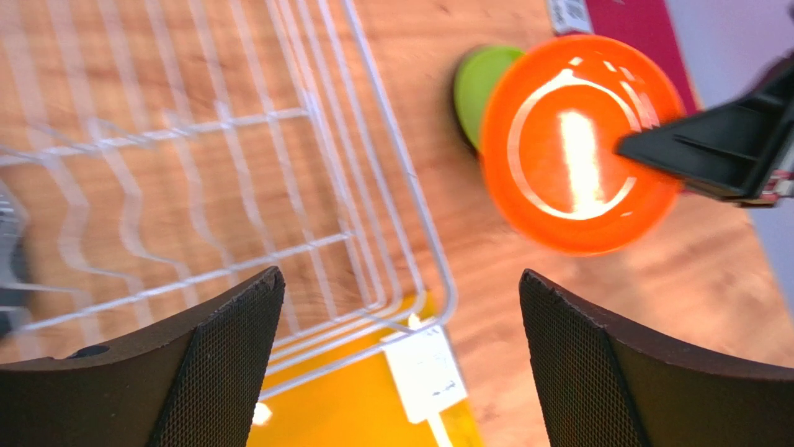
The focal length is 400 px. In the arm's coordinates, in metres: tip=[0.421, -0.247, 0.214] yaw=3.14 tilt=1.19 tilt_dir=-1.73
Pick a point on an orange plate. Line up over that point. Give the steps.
Orange plate: at (583, 92)
Spot straight below the gripper: (316, 314)
Gap right in the picture: about 0.156 m
Gap up in the picture: about 0.150 m
Picture right, in the arm's axes = (cos(yaw), sin(yaw)) = (cos(3.14), sin(3.14)) = (-1.000, 0.002)
Picture up, in the arm's axes = (-sin(yaw), cos(yaw)) = (-0.002, -1.000)
Move = gap right * picture right + gap up * picture up = 0.156 * (-1.000, 0.002) + 0.150 * (-0.002, -1.000) = (-0.156, -0.150) m
Goal = tip + move = (0.421, -0.247) + (-0.156, -0.150) = (0.265, -0.397) m
Distance to move = sqrt((-0.156)^2 + (-0.150)^2) = 0.216 m
Lined up before the move (within 0.02 m)? 0.216 >= 0.02, so no
